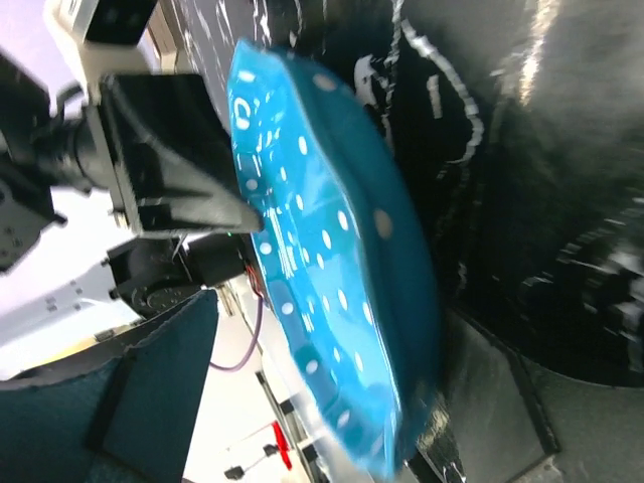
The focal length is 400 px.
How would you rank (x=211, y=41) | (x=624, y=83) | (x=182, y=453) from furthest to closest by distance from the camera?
(x=211, y=41) → (x=182, y=453) → (x=624, y=83)

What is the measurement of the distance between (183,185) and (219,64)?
106 mm

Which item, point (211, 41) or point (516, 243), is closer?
point (516, 243)

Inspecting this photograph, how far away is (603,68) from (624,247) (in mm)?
34

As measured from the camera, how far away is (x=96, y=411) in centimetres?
7.0

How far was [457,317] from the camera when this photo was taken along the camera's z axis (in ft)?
0.375

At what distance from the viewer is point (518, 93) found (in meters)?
0.085

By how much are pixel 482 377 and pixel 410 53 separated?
8.9 cm

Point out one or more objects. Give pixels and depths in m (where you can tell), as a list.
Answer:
- black marbled table (543, 151): 0.085 m
- blue plate (332, 201)

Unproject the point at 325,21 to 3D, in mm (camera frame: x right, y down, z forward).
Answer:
(0, -81, 142)

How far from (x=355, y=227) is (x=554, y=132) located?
4.8cm

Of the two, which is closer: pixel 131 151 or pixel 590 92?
pixel 590 92

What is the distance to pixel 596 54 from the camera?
69 mm

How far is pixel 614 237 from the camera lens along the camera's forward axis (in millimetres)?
78

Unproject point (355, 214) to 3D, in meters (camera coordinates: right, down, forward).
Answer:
(0.007, -0.008, 0.100)

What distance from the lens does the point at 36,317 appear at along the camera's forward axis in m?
0.404

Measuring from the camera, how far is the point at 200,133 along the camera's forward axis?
0.262 m

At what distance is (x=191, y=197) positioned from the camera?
25.3 centimetres
